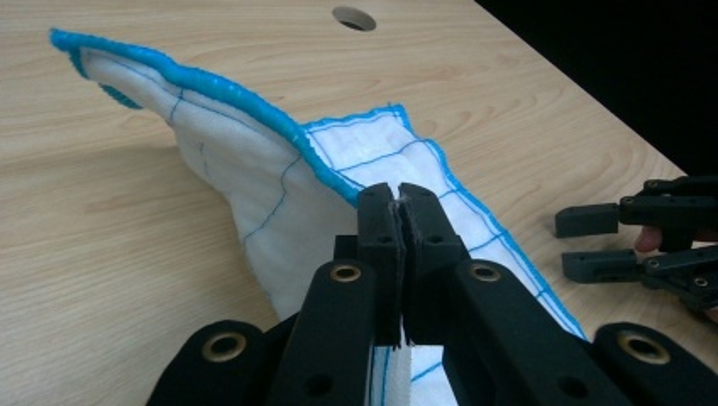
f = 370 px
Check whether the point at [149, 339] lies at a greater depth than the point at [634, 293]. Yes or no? No
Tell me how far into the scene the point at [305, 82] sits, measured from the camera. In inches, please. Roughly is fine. 12 inches
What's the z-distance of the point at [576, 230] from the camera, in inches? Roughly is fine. 11 inches
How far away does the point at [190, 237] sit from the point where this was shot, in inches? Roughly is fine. 8 inches
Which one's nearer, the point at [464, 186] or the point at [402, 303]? The point at [402, 303]
